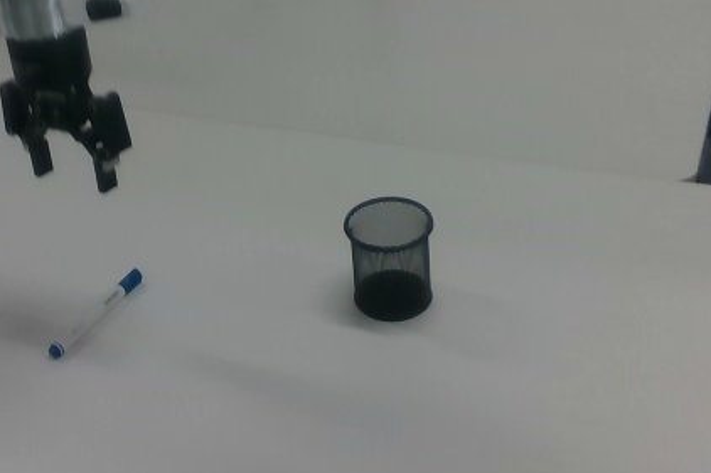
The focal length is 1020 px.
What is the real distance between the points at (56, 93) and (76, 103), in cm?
2.6
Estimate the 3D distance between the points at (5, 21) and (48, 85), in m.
0.070
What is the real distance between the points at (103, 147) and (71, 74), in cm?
7.4
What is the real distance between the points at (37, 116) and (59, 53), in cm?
8.4
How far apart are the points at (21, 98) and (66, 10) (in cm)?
14.1
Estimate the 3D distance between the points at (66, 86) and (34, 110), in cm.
5.8
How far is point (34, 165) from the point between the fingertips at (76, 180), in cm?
4.9
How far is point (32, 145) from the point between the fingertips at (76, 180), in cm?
5.8
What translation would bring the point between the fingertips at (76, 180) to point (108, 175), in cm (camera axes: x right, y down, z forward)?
3.8, -0.5, -4.6
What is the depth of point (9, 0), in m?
0.914
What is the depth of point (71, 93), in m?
0.968
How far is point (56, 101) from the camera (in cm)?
98.5
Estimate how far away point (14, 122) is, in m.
1.040
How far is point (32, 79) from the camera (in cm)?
95.3
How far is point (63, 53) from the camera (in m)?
0.945
